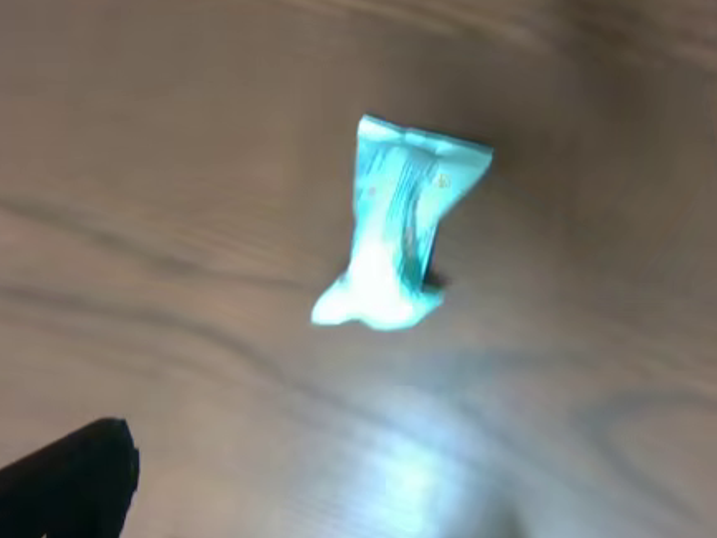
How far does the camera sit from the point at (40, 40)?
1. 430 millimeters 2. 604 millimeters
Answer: 1
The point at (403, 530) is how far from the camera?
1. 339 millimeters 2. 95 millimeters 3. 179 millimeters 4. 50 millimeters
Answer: 1
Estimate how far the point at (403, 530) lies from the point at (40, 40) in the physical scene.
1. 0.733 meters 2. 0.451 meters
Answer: 2
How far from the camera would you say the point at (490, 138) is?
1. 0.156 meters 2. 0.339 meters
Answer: 2
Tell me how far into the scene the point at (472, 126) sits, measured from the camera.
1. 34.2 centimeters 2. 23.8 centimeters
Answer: 1
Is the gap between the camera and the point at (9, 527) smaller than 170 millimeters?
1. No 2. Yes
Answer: 2
